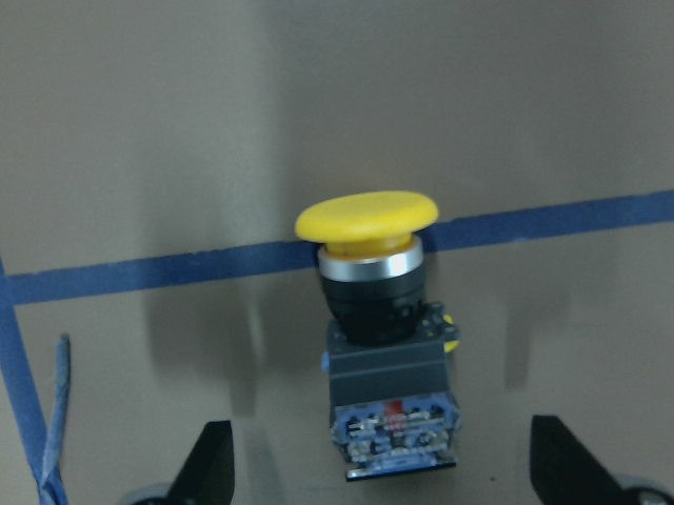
(1) When you look at this photo, can you tell me which of the two, the yellow-capped push-button at (368, 226) or the point at (595, 294), is positioned farther away from the camera that took it?
Solution: the point at (595, 294)
(2) When you look at this photo, can you tell me which of the two, the point at (586, 341) or the point at (385, 18), is positioned farther away from the camera that took it?
Solution: the point at (586, 341)
(3) Would the point at (259, 55) be more than 98 millimetres from the camera in this shot?
Solution: yes
(4) What's the spatial distance between the point at (270, 368) and the yellow-capped push-button at (368, 226) (mm)?
Solution: 68 millimetres
(5) Depth reading at the point at (270, 368) (mm)?
Solution: 161 millimetres
(6) Report the depth value at the point at (195, 281). Give it in mm.
Solution: 155 millimetres
(7) How far off is the point at (631, 138) from whoever took this picture (mm)?
Solution: 148 millimetres
(8) Report the point-to-point distance between the point at (195, 281) and the point at (259, 55). Give it in mm.
Solution: 71 millimetres
